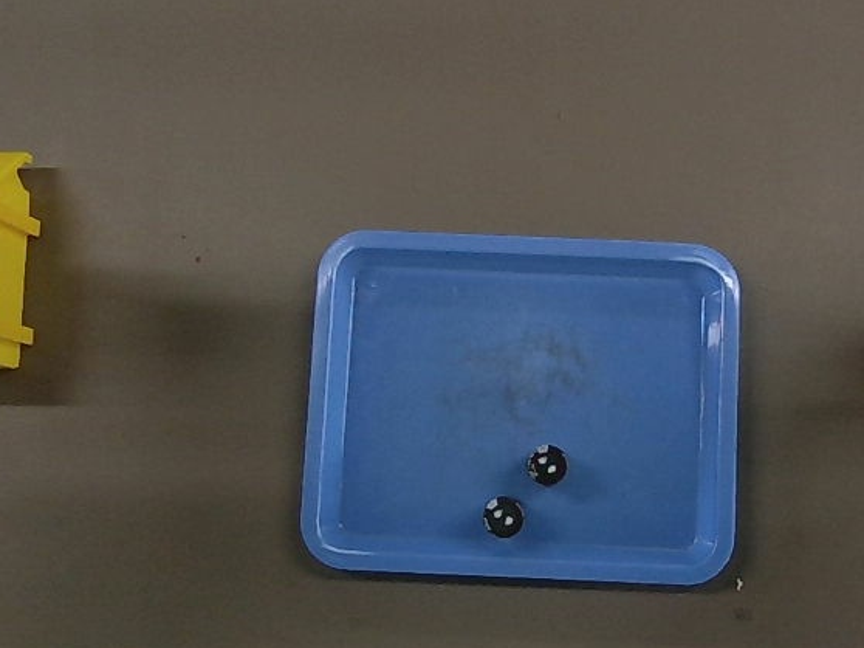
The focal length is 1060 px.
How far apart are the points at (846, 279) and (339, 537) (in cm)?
45.6
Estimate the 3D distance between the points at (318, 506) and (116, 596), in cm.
17.9
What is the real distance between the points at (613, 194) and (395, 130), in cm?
18.8
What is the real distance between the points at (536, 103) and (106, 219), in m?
0.367
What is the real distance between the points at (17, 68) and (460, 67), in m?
0.368
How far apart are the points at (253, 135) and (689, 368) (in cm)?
40.8
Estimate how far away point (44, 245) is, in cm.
86.6
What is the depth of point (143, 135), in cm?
87.8
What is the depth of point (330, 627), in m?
0.837
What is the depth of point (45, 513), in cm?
83.9
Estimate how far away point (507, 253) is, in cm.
84.2
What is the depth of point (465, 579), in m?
0.830
